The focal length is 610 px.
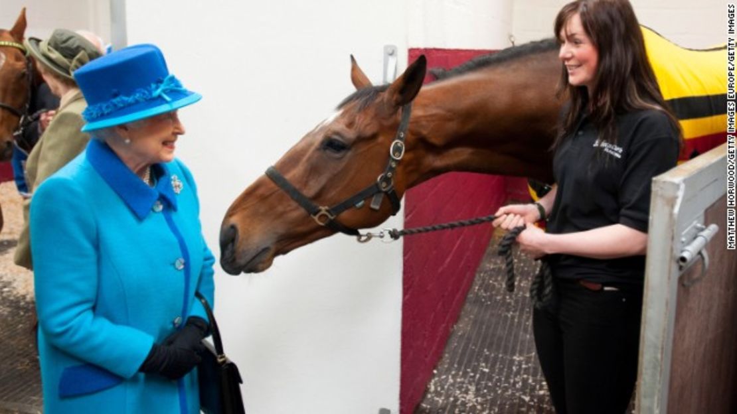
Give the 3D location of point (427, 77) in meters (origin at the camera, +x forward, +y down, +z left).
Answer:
(2.28, -0.49, -0.22)

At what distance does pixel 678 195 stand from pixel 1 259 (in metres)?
4.91

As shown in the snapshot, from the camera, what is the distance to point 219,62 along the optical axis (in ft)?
7.13

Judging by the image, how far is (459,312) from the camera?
3629mm

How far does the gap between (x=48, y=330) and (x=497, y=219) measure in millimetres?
1141

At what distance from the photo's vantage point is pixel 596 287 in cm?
145

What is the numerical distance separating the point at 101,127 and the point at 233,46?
94cm

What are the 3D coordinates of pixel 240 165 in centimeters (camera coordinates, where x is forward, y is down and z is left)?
(225, -15, 47)

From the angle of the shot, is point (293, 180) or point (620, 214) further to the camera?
point (293, 180)

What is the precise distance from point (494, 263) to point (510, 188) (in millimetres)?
1389

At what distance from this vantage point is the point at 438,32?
2.36 m

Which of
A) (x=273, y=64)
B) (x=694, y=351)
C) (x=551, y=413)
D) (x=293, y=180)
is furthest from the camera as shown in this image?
(x=551, y=413)

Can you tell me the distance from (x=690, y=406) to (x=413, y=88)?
41.7 inches

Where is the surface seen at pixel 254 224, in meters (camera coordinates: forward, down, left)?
(1.77, 0.05, 0.33)

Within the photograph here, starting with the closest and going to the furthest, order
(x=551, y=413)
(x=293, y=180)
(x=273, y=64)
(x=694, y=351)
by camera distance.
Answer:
(x=694, y=351) < (x=293, y=180) < (x=273, y=64) < (x=551, y=413)

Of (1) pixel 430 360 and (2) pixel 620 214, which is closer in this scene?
(2) pixel 620 214

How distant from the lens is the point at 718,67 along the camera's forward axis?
2.34m

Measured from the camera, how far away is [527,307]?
370 centimetres

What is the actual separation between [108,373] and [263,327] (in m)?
1.00

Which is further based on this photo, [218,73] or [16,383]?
[16,383]

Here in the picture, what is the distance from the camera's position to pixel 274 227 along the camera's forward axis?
1.78m

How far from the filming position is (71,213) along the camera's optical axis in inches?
49.5

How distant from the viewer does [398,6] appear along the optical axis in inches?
78.2
